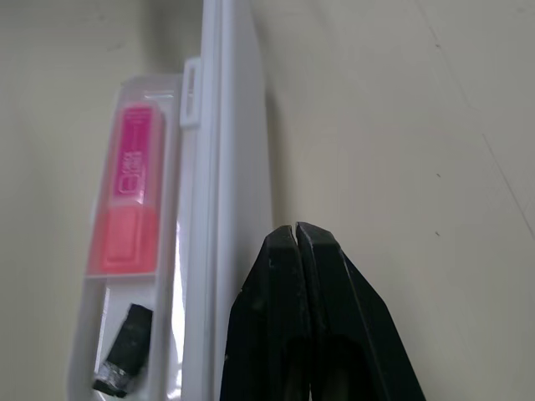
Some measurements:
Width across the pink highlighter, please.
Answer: 32 millimetres
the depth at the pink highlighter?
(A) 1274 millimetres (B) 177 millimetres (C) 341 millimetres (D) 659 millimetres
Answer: B
